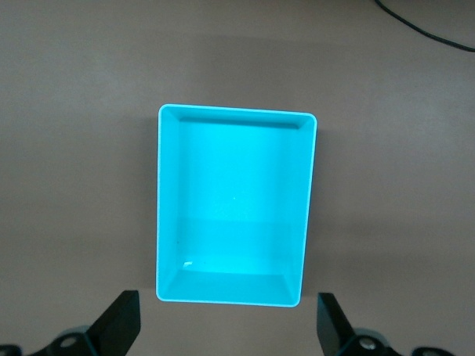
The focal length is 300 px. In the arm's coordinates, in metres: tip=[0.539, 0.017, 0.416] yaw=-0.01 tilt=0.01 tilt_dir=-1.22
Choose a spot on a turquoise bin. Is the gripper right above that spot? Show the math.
Turquoise bin: at (233, 206)
Where the gripper would land: (242, 193)
Error right in the image ≈ -0.017 m
Error up in the image ≈ -0.023 m
Image right, in the arm's axes = (cos(yaw), sin(yaw)) = (cos(-0.01), sin(-0.01)) = (1.000, -0.010)
Image up, in the arm's axes = (-sin(yaw), cos(yaw)) = (0.010, 1.000)
Move = error right × image right + error up × image up = -0.017 × (1.000, -0.010) + (-0.023) × (0.010, 1.000) = (-0.017, -0.023) m
New position = tip + move = (0.539, 0.017) + (-0.017, -0.023) = (0.522, -0.006) m
Distance to move = √((-0.017)² + (-0.023)²) = 0.029 m
Lined up (within 0.02 m)? 0.029 ≥ 0.02, so no
